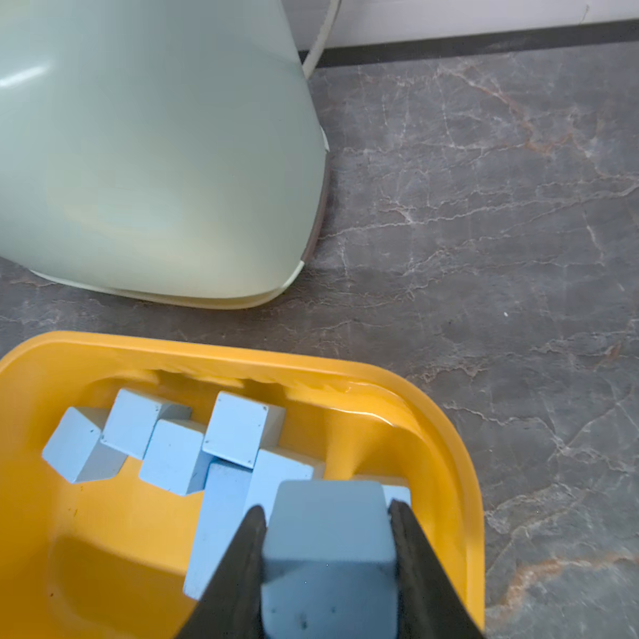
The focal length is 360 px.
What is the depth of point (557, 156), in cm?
21.4
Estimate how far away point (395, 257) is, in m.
0.220
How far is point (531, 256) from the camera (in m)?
0.203
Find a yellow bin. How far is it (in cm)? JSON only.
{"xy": [47, 557], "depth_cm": 21.4}
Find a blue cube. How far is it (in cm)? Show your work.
Position in the image: (327, 549)
Opposite edges: (263, 559), (396, 559)
Span in the image = 396 − 263 = 133 px
Actual span ≈ 2.8 cm
Depth = focal length × actual span / span in the image = 360 × 2.8 / 133 = 7.6 cm
